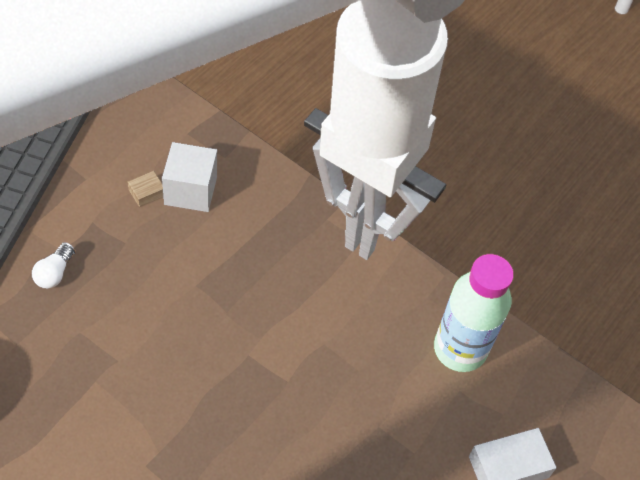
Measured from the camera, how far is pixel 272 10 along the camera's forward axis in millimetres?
389

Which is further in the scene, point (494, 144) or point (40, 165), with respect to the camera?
point (494, 144)

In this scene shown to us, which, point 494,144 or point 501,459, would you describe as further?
point 494,144

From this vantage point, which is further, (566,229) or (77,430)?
(566,229)

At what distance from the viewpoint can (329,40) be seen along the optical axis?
6.936ft

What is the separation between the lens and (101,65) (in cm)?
34.2

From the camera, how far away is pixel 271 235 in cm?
90.8

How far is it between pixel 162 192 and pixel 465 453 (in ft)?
1.112

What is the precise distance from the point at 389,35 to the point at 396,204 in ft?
4.666

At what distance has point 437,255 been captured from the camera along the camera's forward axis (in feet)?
6.091

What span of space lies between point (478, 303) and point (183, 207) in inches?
11.24

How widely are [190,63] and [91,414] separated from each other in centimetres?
49.2

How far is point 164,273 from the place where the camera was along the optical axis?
88.0 centimetres

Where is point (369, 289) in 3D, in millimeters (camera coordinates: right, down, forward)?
(42, 42, 887)

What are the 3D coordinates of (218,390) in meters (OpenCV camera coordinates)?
(-0.080, 0.118, 0.826)

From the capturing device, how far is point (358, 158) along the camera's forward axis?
59.0cm

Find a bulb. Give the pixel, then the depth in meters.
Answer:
(53, 267), 0.849 meters

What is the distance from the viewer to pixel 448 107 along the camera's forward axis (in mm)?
2043
